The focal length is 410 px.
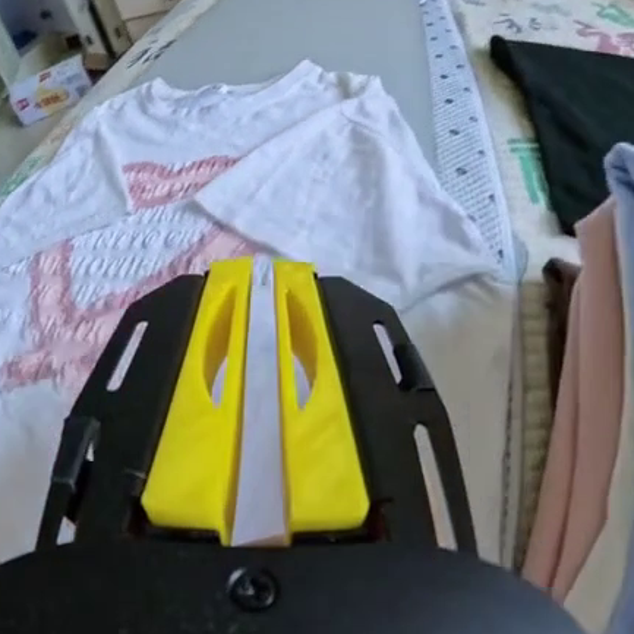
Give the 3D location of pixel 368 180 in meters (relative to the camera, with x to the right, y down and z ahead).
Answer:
(0.073, -0.184, 0.544)

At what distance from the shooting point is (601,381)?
0.302 m

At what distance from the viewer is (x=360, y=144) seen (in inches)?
23.08

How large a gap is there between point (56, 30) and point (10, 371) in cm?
403.9

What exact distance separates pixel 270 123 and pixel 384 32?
17.79 inches

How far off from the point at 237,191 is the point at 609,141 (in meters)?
0.606

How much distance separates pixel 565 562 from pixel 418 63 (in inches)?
32.78

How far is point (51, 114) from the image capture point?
7.402ft

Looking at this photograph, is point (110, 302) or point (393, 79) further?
point (393, 79)

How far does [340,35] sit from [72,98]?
7.739ft

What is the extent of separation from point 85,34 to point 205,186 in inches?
112.06

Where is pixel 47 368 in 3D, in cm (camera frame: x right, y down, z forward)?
(-32.4, 6.9, 43.2)

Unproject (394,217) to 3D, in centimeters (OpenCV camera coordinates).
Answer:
(9.8, -12.2, 50.0)

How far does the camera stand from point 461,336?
1.389 feet

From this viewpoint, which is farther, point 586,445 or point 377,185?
point 377,185

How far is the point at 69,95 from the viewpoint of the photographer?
2.225 meters

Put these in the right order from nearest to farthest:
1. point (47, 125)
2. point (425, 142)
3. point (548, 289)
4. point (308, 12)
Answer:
point (548, 289), point (425, 142), point (308, 12), point (47, 125)

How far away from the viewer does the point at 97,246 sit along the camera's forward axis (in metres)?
0.526

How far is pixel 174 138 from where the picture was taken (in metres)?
0.642

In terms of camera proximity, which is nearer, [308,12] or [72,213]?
[72,213]

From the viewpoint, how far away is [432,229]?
0.491m

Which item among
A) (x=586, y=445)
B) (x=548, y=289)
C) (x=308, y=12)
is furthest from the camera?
(x=308, y=12)

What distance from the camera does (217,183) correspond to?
547 millimetres
